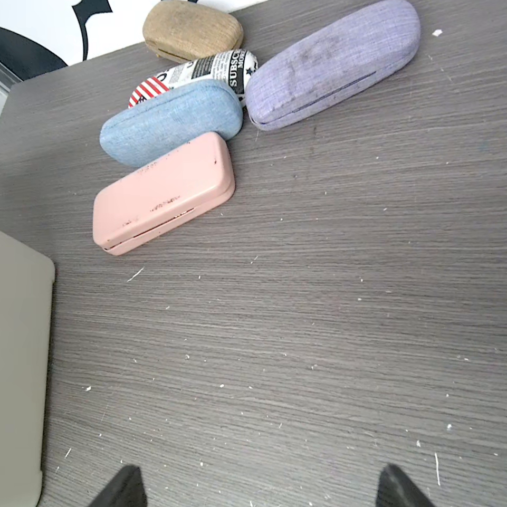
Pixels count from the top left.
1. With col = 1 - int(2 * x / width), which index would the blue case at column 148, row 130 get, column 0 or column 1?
Column 1
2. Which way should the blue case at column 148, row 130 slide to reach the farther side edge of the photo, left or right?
Right
